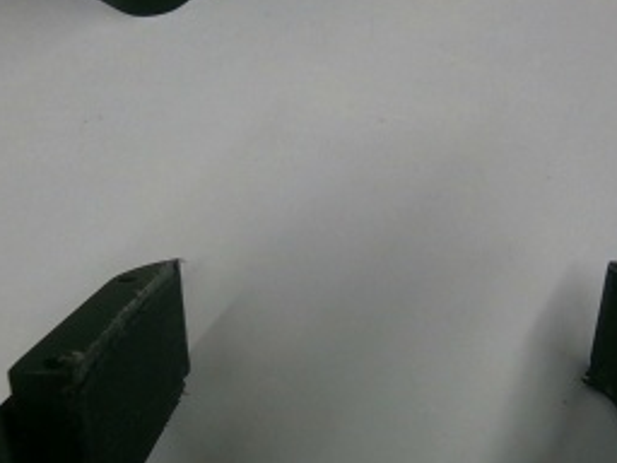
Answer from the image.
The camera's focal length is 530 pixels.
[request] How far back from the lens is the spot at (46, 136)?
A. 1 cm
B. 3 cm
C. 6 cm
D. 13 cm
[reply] D
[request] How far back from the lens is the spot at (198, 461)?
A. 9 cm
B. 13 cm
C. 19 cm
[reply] A
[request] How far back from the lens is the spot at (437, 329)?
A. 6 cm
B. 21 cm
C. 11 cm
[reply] C
